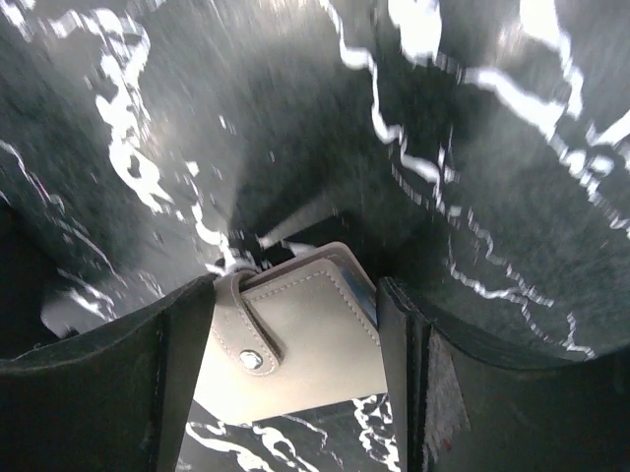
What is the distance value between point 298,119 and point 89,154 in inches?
3.15

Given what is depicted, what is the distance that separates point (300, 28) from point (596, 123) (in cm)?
8.6

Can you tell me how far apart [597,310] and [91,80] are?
0.641 feet

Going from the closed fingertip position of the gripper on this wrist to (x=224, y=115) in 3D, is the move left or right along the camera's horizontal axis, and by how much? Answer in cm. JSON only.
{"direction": "left", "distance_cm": 2.1}

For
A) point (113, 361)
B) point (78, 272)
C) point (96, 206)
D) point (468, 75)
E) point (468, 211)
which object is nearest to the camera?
point (113, 361)

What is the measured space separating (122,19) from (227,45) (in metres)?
0.032

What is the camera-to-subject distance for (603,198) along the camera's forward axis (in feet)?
0.389

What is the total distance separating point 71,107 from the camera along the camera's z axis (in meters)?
0.130

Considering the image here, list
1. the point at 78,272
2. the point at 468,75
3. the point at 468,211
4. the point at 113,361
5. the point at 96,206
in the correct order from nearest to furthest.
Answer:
1. the point at 113,361
2. the point at 468,75
3. the point at 468,211
4. the point at 96,206
5. the point at 78,272

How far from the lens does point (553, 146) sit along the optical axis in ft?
0.366

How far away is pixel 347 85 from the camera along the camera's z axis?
0.365ft

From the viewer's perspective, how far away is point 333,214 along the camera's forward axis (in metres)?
0.138

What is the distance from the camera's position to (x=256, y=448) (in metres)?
0.257

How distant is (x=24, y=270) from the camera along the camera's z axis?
0.163m

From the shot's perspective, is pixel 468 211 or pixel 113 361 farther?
pixel 468 211

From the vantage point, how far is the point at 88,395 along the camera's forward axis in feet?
0.203

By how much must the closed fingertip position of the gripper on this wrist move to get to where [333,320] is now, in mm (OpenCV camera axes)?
(15, 13, -5)

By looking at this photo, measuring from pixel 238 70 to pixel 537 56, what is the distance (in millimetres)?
82

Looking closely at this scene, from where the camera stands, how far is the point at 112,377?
0.230 feet

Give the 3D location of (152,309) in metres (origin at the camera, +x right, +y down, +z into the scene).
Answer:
(-0.044, 0.019, 0.104)

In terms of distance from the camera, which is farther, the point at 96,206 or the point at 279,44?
the point at 96,206

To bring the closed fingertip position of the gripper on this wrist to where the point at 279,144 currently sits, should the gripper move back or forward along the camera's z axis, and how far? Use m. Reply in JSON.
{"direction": "back", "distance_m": 0.024}

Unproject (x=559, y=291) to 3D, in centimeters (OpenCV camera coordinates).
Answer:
(9.0, 1.9, 14.2)

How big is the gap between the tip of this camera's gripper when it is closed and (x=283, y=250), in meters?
0.014

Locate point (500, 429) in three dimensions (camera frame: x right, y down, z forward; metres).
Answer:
(0.029, 0.030, 0.060)

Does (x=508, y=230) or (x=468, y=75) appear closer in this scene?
(x=468, y=75)

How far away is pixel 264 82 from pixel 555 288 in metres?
0.125
